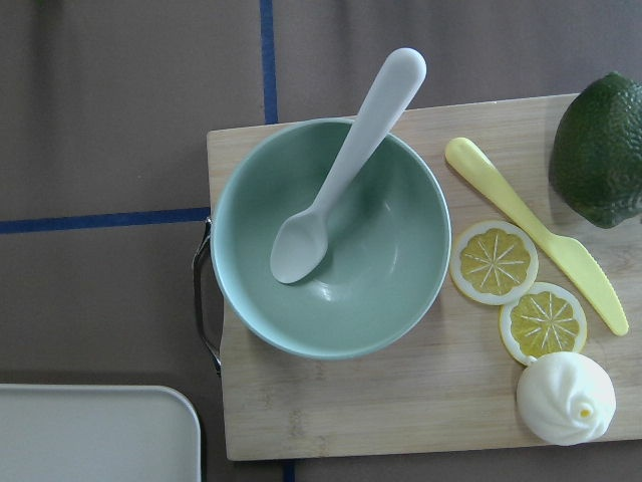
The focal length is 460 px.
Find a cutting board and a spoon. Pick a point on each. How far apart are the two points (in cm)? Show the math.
Cutting board: pixel (435, 392), depth ≈ 32.2 cm
Spoon: pixel (299, 246), depth ≈ 29.9 cm
Difference across the image ≈ 13.8 cm
Depth difference = 32.2 - 29.9 = 2.3 cm
Total distance = √(difference across the image² + depth difference²) = √(13.8² + 2.3²) = 14.0 cm
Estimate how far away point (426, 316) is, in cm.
32.5
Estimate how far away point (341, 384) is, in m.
0.326
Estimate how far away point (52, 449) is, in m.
0.352
